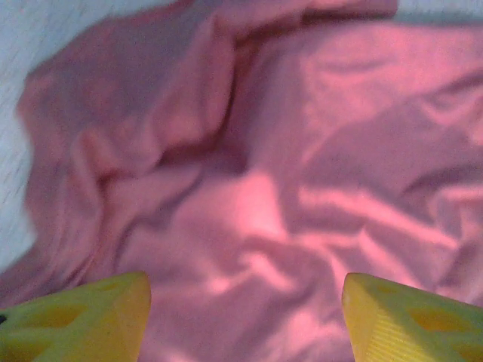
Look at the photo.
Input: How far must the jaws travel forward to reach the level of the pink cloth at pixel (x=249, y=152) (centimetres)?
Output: 15.2
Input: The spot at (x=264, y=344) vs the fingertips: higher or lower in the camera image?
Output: lower
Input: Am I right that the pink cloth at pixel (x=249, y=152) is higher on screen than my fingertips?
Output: yes
